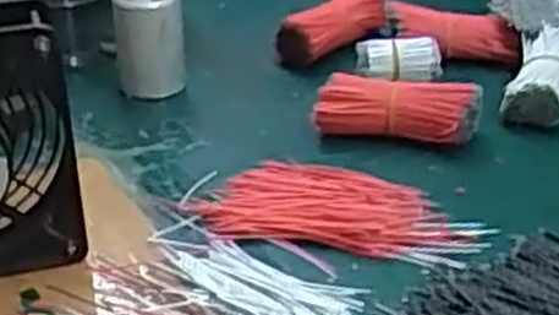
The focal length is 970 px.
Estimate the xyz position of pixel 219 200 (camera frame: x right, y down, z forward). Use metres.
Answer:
(-0.031, 0.022, 0.503)

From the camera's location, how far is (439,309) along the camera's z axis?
423mm

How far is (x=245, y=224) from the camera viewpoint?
487 millimetres

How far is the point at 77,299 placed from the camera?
427 mm

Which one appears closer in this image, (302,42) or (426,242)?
(426,242)

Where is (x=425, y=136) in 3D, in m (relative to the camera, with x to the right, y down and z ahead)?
(0.084, -0.012, 0.555)

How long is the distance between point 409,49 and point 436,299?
0.22m

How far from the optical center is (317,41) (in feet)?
2.12

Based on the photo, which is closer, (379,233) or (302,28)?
(379,233)

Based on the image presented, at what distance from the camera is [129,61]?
598 millimetres

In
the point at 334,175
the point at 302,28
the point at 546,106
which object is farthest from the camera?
the point at 302,28

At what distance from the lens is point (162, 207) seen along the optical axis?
1.653ft

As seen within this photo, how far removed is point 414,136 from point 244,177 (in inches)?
4.20

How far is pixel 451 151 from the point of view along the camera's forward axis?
1.821 ft

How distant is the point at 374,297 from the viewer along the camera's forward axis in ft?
1.43

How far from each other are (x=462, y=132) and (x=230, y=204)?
0.477 ft

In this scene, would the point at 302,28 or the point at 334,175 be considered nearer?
the point at 334,175

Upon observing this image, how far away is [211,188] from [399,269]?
0.399 feet

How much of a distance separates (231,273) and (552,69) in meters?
0.24

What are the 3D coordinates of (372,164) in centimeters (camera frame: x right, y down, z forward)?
(5.3, 0.4, 54.7)

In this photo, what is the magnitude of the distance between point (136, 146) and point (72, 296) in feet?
0.50

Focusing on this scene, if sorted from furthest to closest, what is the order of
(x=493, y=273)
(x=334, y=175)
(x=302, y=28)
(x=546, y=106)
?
(x=302, y=28), (x=546, y=106), (x=334, y=175), (x=493, y=273)

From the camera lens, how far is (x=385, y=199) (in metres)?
0.49
